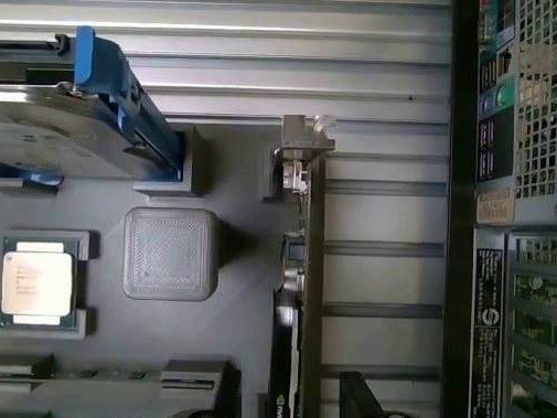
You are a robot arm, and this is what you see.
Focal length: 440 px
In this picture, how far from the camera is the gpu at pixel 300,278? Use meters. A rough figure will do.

0.20 m or so.

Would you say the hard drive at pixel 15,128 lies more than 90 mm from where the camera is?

yes

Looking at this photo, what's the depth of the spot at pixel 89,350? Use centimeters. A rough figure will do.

It's roughly 26 cm from the lens.

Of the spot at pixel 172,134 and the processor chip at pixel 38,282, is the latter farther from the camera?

yes

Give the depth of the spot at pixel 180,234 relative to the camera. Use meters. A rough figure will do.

Approximately 0.13 m.

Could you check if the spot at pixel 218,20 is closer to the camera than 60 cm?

yes

